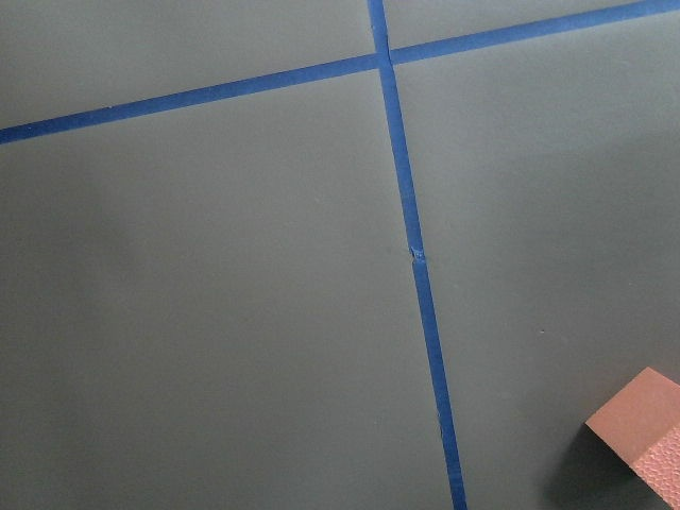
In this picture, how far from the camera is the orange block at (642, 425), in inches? 12.3 inches
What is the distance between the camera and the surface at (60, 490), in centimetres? 36.9 centimetres
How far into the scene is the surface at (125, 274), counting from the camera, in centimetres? 34.9 centimetres
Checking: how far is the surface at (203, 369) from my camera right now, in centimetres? 35.6 centimetres
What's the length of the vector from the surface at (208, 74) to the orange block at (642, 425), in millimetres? 362 millimetres
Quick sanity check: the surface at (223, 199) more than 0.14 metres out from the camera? yes
